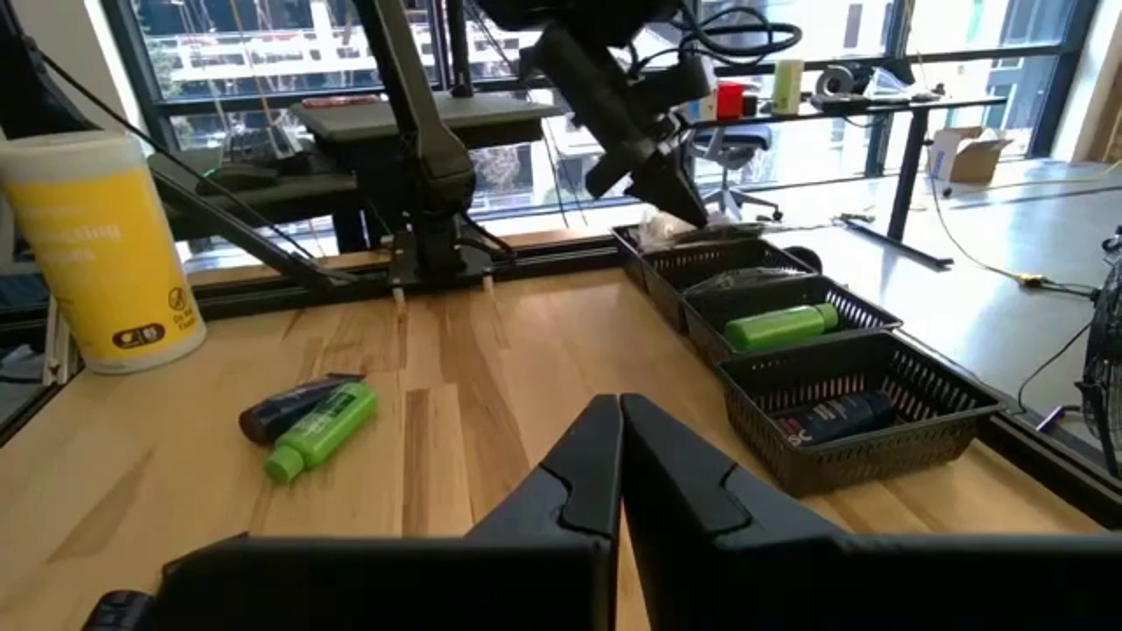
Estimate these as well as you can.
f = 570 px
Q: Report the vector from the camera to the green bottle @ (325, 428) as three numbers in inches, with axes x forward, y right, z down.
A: (16.4, -7.2, 3.3)
